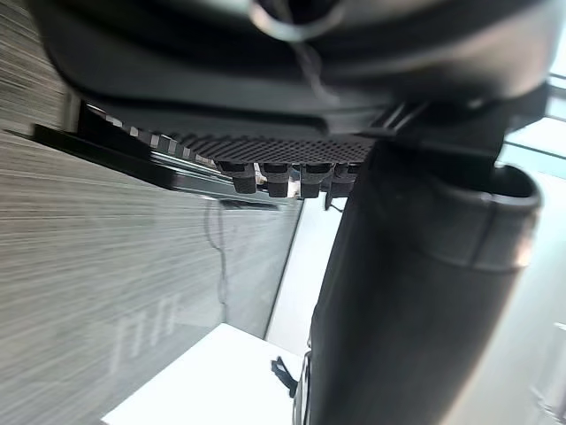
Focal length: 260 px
the spot at pixel (378, 158) behind the spot at pixel (397, 26) (depth) (mm)	21
Euclidean the spot at pixel (378, 158)–the spot at pixel (325, 297) (mm)	38
range the spot at pixel (352, 241) to the spot at pixel (529, 199) (mm)	32
